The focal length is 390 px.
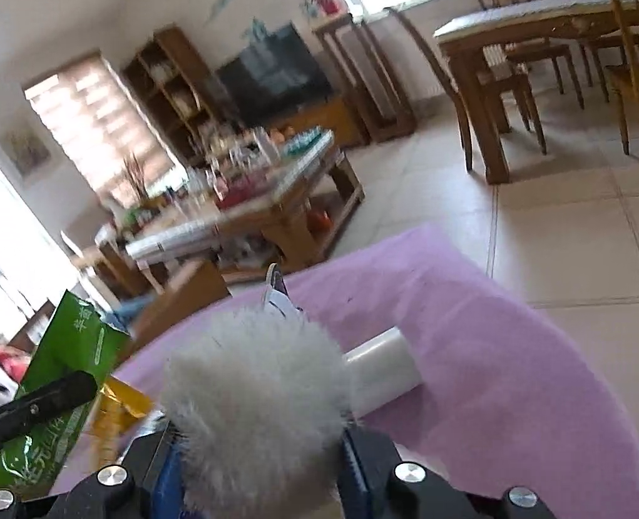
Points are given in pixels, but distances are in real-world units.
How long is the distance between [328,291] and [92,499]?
272mm

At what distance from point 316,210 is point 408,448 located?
1.85 metres

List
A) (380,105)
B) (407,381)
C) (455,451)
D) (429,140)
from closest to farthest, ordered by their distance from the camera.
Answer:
(455,451), (407,381), (429,140), (380,105)

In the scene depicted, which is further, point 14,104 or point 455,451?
point 14,104

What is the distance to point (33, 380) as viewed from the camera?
17.9 centimetres

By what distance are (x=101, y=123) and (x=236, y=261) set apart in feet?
8.69

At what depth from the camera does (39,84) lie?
2854mm

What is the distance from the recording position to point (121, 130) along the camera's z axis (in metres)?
3.60

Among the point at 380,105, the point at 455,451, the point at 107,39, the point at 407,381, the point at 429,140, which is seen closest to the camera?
the point at 455,451

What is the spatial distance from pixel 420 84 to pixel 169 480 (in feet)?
10.71

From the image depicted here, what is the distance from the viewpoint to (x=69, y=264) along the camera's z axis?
9.981 ft

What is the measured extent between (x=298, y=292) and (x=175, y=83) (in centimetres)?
404.5

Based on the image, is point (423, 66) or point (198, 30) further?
point (198, 30)

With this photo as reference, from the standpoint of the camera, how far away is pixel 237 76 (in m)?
3.33

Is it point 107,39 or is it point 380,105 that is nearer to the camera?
point 380,105

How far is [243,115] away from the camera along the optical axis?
3.56 meters

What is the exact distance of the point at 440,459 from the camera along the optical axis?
0.16 meters

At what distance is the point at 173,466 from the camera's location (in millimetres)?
79

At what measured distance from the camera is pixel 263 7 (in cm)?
293.8

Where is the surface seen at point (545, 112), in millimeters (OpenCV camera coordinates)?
(1474, -974, 2051)

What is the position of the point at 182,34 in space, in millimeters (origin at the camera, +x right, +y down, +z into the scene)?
(-1302, -2409, 3356)

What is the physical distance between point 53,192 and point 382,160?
289.3 cm

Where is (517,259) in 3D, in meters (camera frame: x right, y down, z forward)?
(0.702, -0.019, 1.237)
